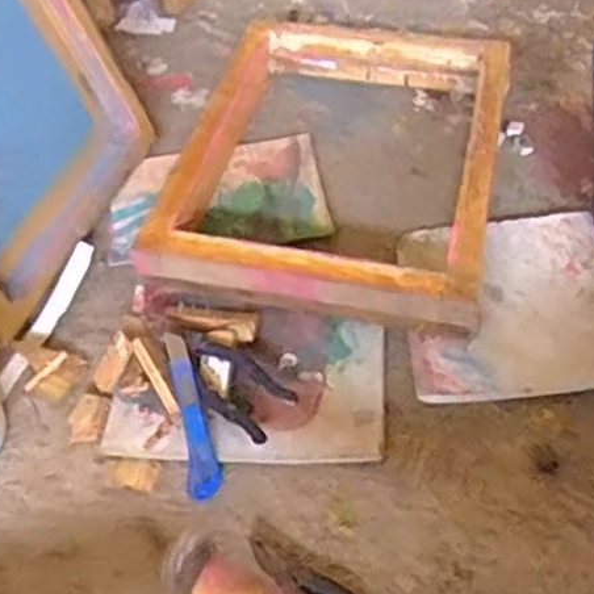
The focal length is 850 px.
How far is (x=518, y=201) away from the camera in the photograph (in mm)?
1018

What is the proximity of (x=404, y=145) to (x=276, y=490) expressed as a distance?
501mm

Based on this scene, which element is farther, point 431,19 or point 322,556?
point 431,19

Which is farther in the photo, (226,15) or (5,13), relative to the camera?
(226,15)

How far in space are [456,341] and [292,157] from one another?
1.084ft

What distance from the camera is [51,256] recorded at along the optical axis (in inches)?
36.62

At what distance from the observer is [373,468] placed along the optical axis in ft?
2.62

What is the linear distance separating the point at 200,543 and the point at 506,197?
62.5 cm

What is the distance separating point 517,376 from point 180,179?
419 millimetres

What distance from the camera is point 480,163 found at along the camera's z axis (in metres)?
0.91

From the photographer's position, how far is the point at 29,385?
86.2 centimetres

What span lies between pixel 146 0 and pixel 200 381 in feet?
2.22

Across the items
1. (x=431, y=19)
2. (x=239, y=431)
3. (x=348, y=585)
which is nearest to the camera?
(x=348, y=585)

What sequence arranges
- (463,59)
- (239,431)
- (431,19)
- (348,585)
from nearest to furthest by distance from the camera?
(348,585) < (239,431) < (463,59) < (431,19)

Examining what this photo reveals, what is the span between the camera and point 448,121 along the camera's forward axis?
1100 mm

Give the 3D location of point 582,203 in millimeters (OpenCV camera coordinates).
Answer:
(343, -113, 1011)

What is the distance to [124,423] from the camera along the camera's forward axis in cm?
83.3

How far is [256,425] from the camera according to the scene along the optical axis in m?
0.82

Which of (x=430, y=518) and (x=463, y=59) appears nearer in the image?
(x=430, y=518)

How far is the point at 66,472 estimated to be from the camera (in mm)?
816

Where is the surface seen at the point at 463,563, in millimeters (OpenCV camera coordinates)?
(145, 231, 748)

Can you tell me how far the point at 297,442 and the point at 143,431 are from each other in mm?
149

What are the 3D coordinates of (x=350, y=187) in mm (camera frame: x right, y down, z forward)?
(65, -134, 1030)
